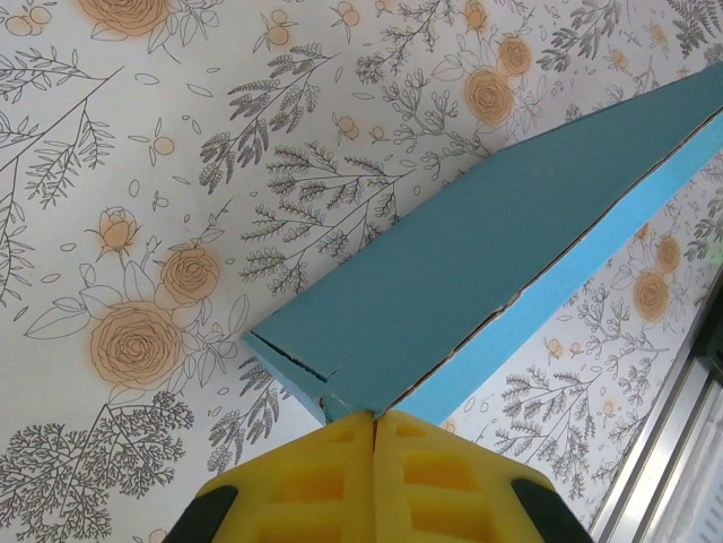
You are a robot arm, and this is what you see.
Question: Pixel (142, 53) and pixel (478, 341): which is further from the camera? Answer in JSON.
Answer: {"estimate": "pixel (142, 53)"}

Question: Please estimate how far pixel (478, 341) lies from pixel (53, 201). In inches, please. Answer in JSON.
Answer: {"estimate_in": 7.9}

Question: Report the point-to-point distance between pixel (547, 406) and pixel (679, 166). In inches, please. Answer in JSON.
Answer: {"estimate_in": 8.0}

